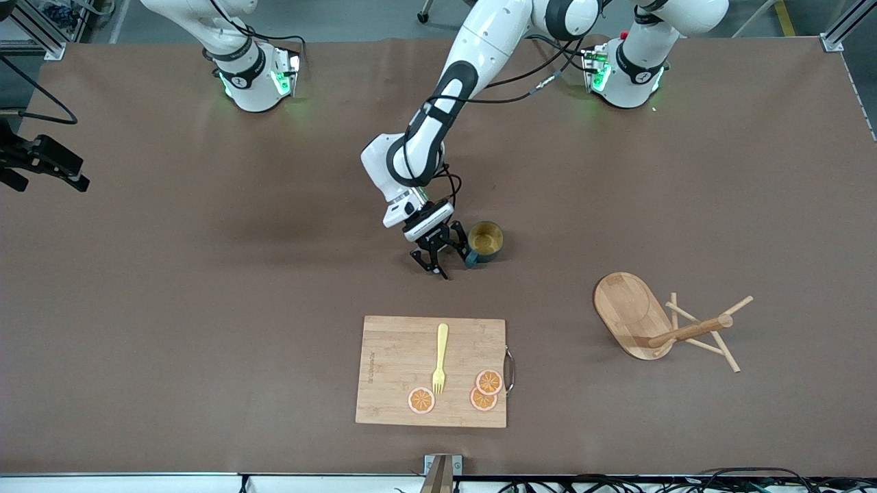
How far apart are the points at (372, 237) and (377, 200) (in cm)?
10.4
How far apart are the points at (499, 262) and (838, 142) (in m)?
0.988
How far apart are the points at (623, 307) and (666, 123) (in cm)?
55.8
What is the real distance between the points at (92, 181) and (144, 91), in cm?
30.6
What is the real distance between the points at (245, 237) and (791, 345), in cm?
133.2
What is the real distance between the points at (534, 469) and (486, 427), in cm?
12.7
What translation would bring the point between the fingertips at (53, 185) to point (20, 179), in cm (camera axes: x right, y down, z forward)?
-4.1, -0.7, -0.9
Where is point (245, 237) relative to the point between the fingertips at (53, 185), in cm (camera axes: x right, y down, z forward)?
7.1, 6.6, 49.4
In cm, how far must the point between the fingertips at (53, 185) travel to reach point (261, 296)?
50.4
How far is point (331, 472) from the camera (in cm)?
96.5
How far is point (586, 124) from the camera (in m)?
1.261
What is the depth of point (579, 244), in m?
1.134
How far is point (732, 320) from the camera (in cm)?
76.0
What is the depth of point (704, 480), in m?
0.939
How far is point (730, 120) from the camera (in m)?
1.265
